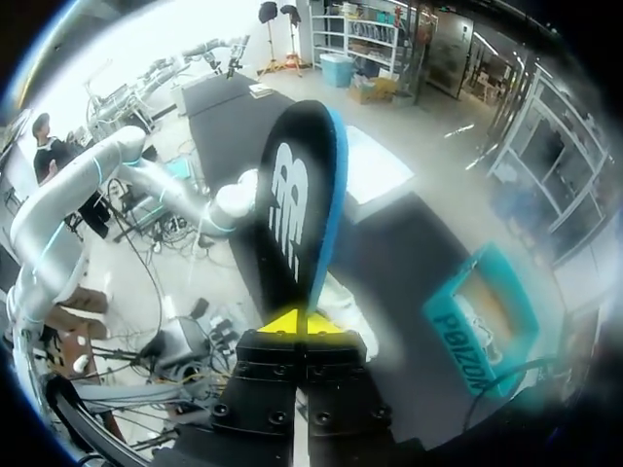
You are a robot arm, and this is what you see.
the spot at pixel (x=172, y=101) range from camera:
3.12 meters.
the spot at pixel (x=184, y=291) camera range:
1.34 meters.
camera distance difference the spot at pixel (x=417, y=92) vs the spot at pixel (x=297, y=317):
2.51 meters.
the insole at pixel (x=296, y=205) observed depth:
0.12 meters.
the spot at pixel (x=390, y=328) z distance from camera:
0.49 meters.
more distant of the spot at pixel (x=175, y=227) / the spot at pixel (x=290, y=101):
The spot at pixel (x=175, y=227).
